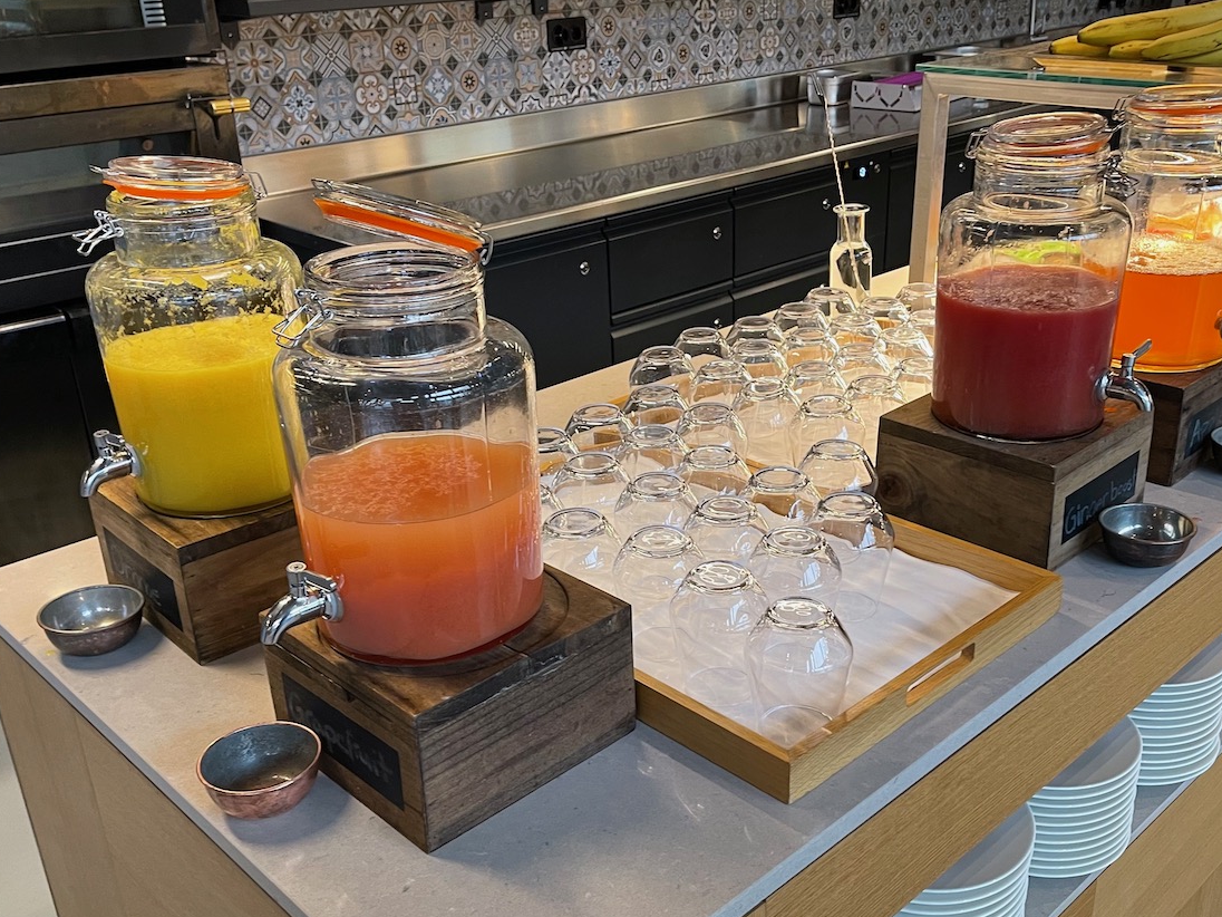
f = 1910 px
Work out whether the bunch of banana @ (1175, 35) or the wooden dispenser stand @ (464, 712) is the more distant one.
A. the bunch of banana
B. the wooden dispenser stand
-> A. the bunch of banana
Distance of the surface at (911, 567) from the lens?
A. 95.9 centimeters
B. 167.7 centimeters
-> B. 167.7 centimeters
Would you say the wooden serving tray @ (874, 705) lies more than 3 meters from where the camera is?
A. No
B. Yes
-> A. No
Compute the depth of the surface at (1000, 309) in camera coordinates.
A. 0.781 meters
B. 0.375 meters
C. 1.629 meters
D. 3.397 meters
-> C. 1.629 meters
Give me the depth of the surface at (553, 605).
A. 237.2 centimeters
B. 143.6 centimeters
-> B. 143.6 centimeters
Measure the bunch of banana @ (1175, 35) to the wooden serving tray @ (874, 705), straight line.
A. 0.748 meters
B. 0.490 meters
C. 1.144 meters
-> C. 1.144 meters
